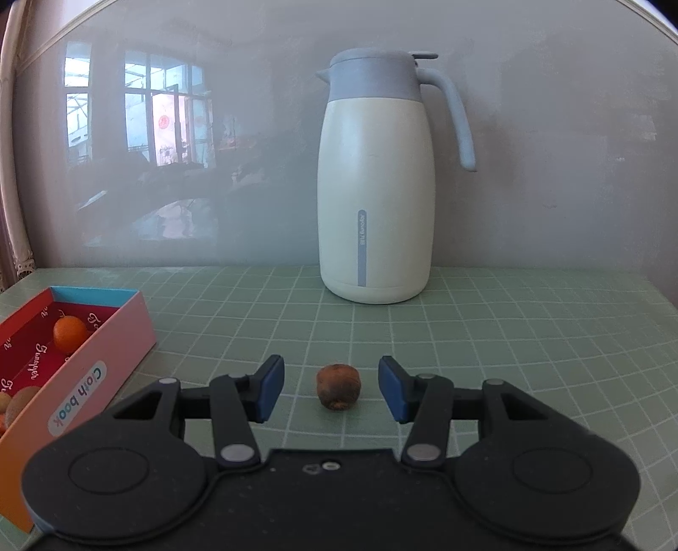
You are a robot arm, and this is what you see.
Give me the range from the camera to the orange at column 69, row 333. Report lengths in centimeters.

23.3 centimetres.

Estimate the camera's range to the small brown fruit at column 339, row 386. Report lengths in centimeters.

19.7 centimetres.

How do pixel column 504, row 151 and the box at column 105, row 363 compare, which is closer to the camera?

The box at column 105, row 363.

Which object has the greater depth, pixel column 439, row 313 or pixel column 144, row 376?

Pixel column 439, row 313.

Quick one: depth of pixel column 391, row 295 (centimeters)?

32.0 centimetres.

